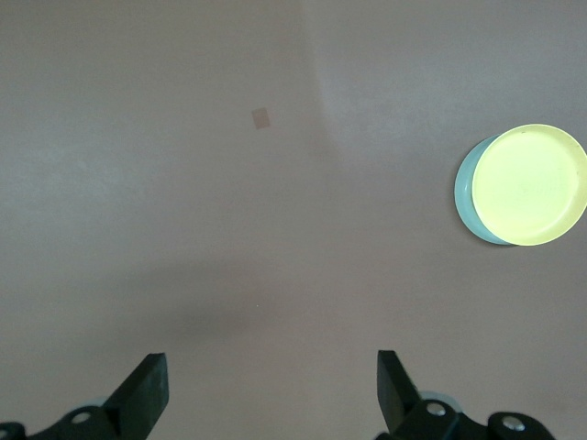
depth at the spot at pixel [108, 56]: 0.548 m.
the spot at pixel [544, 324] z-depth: 0.602 m.
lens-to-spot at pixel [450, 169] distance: 0.570 m.
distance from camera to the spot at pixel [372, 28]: 0.543 m.
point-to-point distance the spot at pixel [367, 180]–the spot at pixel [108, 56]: 0.449 m.
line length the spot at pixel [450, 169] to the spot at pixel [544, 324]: 0.316 m.
